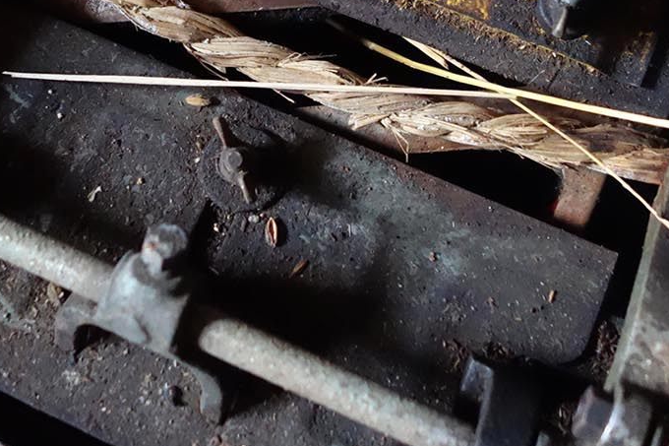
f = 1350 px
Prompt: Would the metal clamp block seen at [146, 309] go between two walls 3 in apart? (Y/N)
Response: Y.

